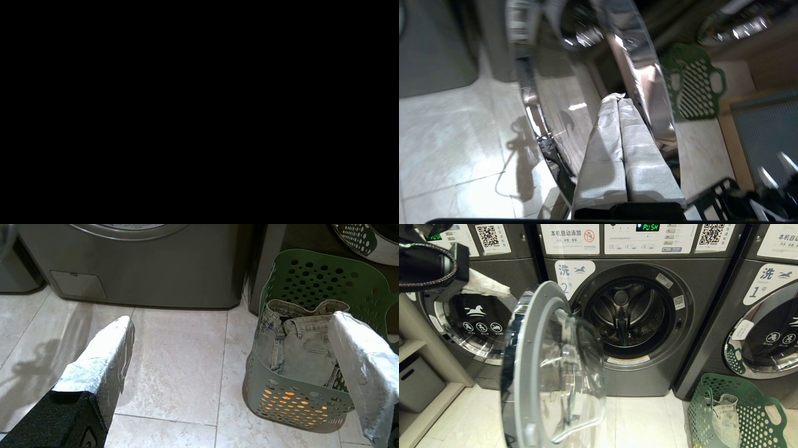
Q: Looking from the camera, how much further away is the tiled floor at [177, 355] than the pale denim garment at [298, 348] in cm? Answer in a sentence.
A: The tiled floor at [177, 355] is 17.7 cm farther back.
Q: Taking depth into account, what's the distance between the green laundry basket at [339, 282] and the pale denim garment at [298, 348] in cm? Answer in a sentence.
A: That's roughly 22.3 cm.
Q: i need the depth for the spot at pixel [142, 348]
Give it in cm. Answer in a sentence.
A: That's 88.6 cm.
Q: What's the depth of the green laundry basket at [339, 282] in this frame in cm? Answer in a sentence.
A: It's roughly 71.0 cm from the lens.
